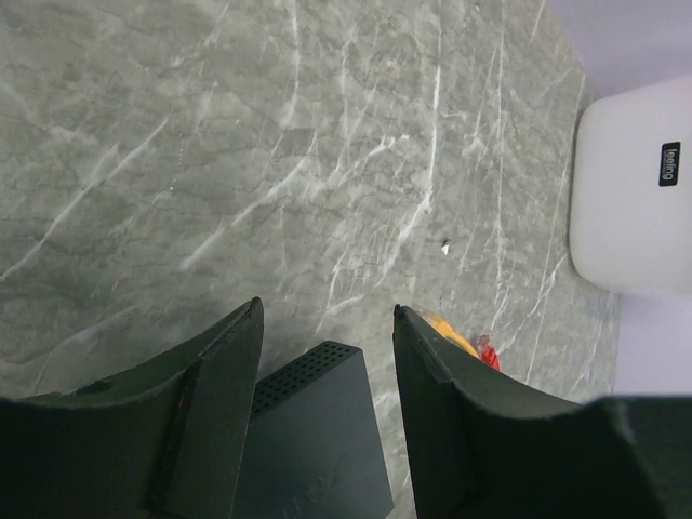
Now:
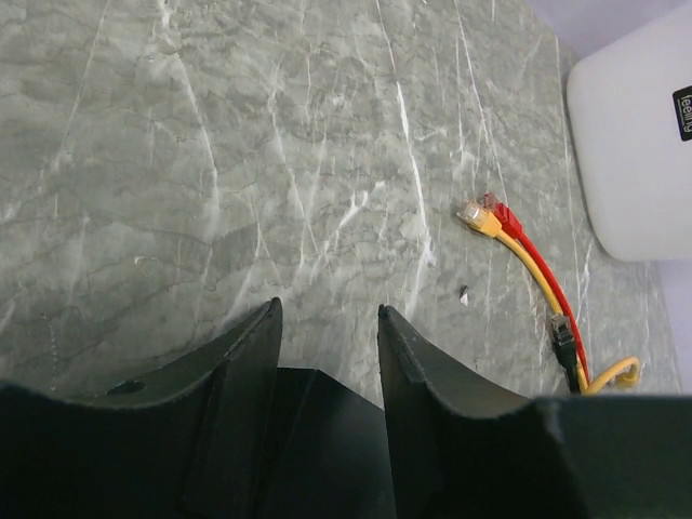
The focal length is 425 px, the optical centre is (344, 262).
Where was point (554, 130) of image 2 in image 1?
[558, 151]
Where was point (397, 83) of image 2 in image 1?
[438, 66]
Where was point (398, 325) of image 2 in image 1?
on the gripper
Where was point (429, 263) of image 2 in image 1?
[426, 210]
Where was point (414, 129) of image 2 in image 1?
[442, 106]
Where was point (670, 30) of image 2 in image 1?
[675, 92]
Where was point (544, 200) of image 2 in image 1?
[532, 204]
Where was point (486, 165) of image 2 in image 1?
[491, 156]
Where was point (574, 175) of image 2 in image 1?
[565, 195]
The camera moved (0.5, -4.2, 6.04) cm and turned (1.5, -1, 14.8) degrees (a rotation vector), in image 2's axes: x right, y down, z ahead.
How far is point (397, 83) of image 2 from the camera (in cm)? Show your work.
Same point in image 1: (438, 66)
Lens distortion: small
Without the rotation = (438, 66) rotated by (-1.5, 1, -14.8) degrees = (393, 60)
Parallax in y = 60 - 83 = -23 px
Pixels from centre = 60 - 262 = -202 px
Depth = (focal length · move down - pixels from centre · move ahead) / parallax = (425 · (-4.2) - (-202) · 6.04) / (-23) = (-1785 - (-1220.08)) / (-23) = -564.92 / (-23) = 24.6 cm
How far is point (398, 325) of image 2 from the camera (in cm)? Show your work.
Same point in image 1: it moves with the camera, so can't triangulate
Estimated depth ≈ 11.9 cm
